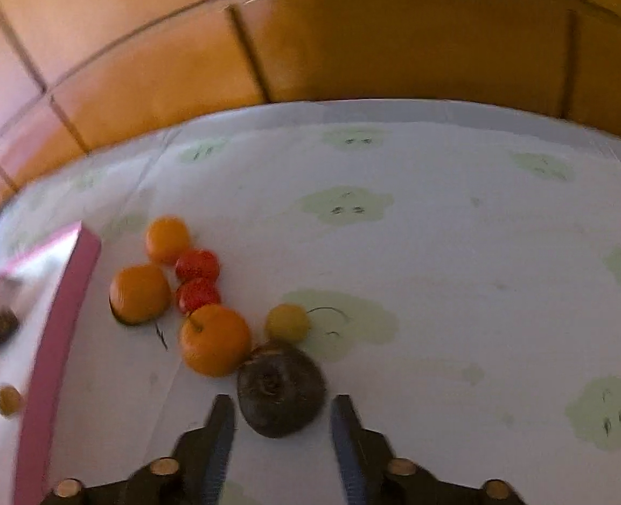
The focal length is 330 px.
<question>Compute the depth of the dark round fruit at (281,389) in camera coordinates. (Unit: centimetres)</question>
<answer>Approximately 14.0 cm.</answer>
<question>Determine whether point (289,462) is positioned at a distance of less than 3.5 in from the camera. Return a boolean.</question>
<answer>False</answer>
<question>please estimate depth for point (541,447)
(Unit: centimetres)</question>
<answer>The camera is 11.8 cm from point (541,447).</answer>
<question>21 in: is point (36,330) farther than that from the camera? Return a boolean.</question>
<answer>False</answer>
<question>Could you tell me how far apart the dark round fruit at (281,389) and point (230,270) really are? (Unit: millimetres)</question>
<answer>Roughly 111 mm.</answer>
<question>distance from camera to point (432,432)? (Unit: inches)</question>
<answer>Depth: 5.4 in.</answer>
